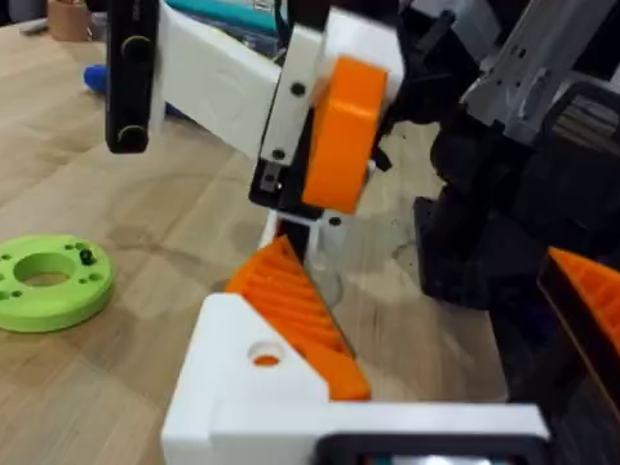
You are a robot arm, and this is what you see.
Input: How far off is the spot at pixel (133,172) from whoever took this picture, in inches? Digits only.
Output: 19.8
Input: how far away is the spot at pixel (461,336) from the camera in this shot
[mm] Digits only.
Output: 404
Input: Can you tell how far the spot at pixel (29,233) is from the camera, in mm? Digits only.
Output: 386
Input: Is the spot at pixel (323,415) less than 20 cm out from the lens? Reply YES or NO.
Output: YES
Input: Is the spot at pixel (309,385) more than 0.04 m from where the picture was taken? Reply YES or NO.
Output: YES
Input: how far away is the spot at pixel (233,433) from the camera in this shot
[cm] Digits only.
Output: 8.5
